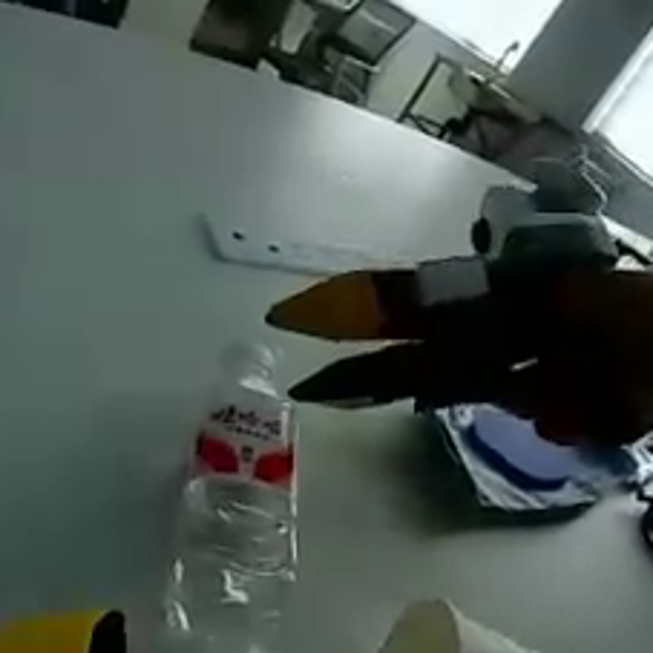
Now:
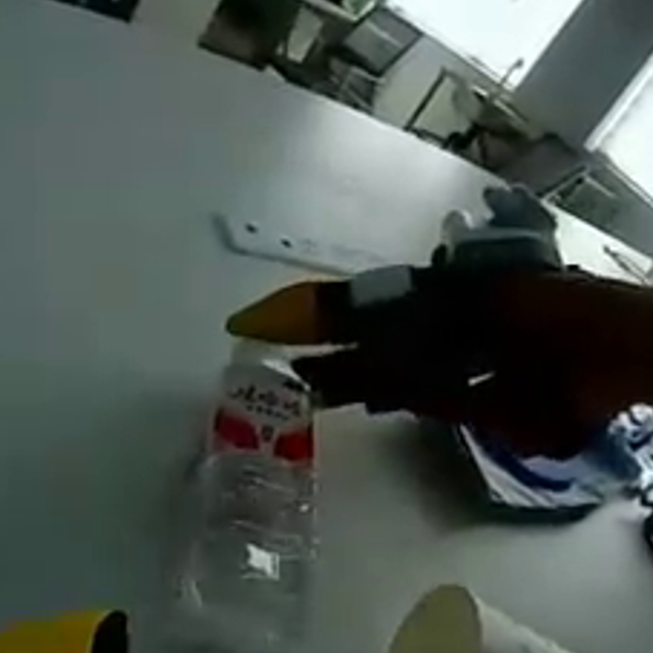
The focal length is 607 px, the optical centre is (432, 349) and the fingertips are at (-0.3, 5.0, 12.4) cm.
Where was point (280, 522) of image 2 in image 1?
[257, 545]
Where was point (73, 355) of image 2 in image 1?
[61, 377]
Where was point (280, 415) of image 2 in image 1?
[259, 435]
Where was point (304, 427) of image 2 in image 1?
[284, 446]
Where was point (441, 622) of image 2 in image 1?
[422, 636]
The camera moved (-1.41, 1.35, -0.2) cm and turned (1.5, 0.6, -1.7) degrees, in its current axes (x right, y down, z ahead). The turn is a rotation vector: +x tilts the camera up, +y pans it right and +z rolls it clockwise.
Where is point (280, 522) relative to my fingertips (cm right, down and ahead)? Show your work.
Match in image 1: (257, 545)
Lens distortion: too large to triangulate
Depth by eye ~ 22.4 cm
Right of the camera ~ -5.9 cm
Down from the camera ~ 6.7 cm
Offset = (right, down, depth) - fingertips = (-5.9, 6.7, 22.4) - (-0.3, 5.0, 12.4) = (-5.6, 1.7, 10.0) cm
Between the fingers? no
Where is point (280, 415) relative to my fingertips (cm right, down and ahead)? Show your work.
Match in image 1: (259, 435)
Lens distortion: too large to triangulate
Depth by eye ~ 26.2 cm
Right of the camera = (x - centre x) * depth / focal length = (280 - 432) * 26.2 / 607 = -6.6 cm
Down from the camera = (y - centre y) * depth / focal length = (415 - 349) * 26.2 / 607 = 2.8 cm
Offset = (right, down, depth) - fingertips = (-6.6, 2.8, 26.2) - (-0.3, 5.0, 12.4) = (-6.3, -2.2, 13.8) cm
Between the fingers? no
